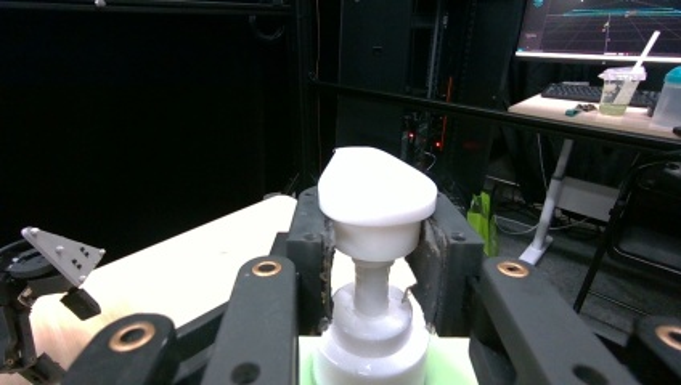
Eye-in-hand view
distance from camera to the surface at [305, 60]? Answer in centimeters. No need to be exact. 151 centimeters
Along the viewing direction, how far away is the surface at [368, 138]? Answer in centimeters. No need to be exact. 176 centimeters
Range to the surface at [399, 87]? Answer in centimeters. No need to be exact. 159 centimeters
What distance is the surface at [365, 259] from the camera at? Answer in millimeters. 88 millimeters
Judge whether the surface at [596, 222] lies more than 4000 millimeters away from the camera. no
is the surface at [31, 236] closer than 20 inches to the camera yes
